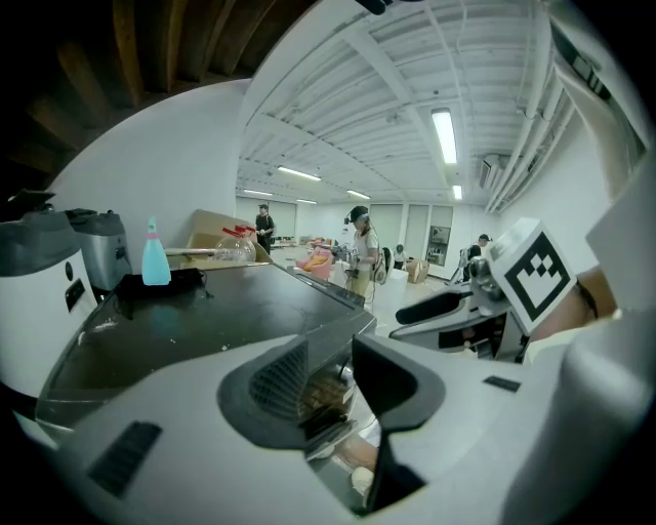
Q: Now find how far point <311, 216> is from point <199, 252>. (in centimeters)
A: roughly 512.6 cm
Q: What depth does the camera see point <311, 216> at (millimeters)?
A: roughly 5570 mm
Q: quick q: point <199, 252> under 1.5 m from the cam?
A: yes
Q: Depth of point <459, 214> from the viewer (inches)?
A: roughly 167.8 in
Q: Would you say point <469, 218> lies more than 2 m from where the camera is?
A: yes
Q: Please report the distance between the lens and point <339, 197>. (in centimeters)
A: roughly 516.9 cm
